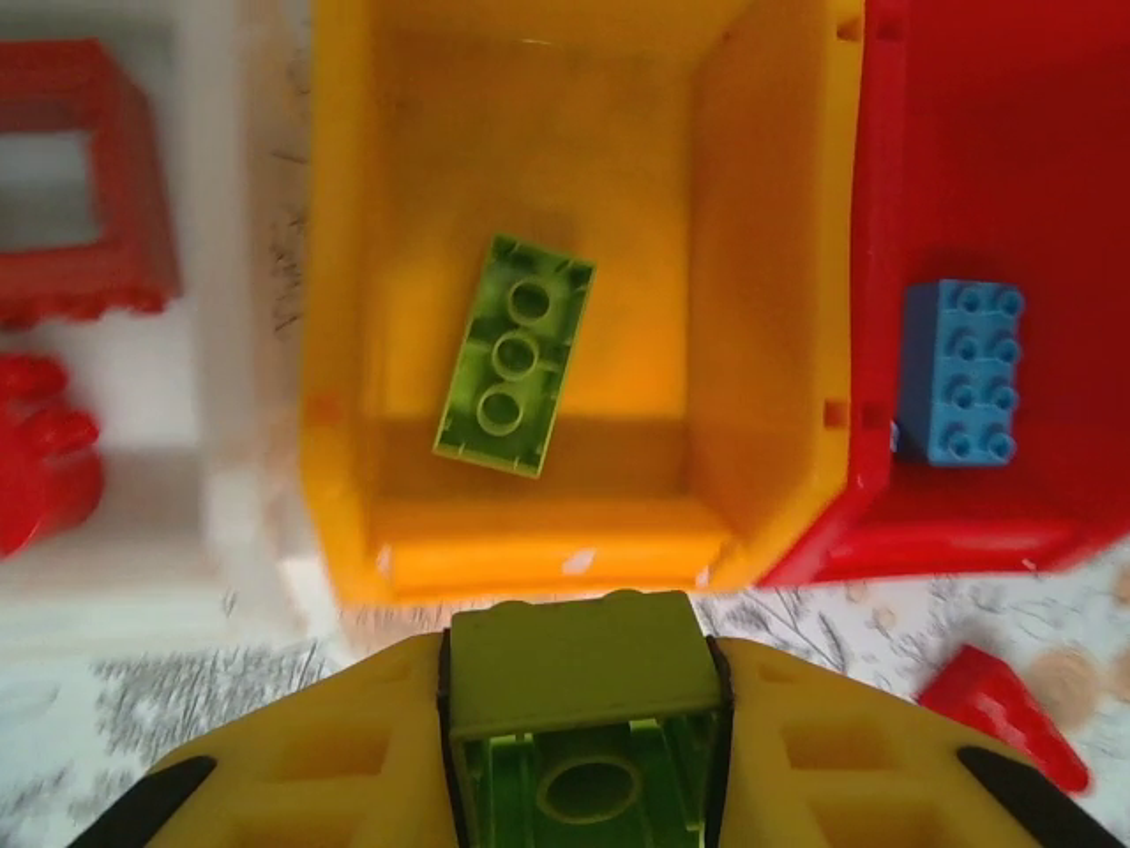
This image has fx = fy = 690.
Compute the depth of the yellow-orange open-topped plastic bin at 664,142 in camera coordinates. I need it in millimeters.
224 millimeters
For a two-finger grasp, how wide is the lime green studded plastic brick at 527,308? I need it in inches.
1.2 inches
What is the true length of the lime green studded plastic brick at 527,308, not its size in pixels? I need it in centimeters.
6.4 centimeters
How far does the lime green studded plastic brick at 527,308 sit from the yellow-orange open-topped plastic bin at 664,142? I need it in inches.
3.0 inches
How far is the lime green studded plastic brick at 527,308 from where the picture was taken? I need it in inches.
7.8 inches
